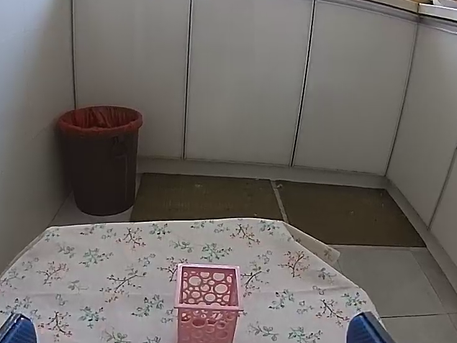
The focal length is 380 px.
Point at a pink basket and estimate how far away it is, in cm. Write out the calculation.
Position in the image: (205, 330)
Edge pixels: (177, 311), (239, 312)
Apparent size = √((239 - 177)² + (312 - 311)²) = 62 px
Actual size ≈ 6.9 cm
Depth = focal length · actual size / apparent size = 380 · 6.9 / 62 = 42.3 cm
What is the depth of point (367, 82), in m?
1.202
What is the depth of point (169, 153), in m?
1.395
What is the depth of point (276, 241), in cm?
67.3
